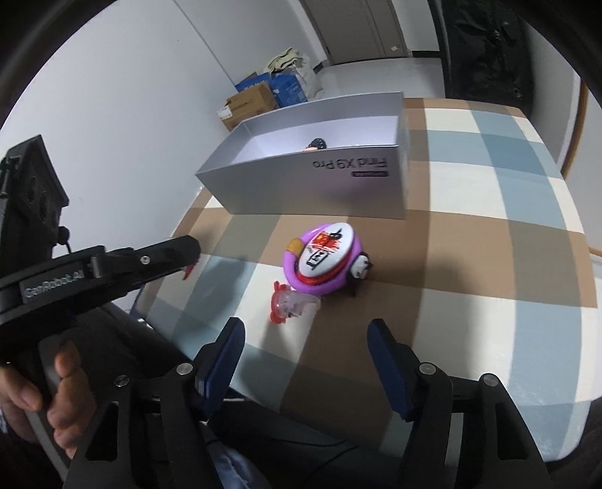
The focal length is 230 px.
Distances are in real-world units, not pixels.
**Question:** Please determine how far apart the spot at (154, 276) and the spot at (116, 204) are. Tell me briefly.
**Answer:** Just about 0.913 metres.

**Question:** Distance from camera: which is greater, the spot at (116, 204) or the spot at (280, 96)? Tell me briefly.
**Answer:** Probably the spot at (280, 96).

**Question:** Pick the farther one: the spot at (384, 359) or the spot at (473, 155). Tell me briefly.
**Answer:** The spot at (473, 155) lies farther out.

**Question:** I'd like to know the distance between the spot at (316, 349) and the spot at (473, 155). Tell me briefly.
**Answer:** The distance is about 0.216 metres.

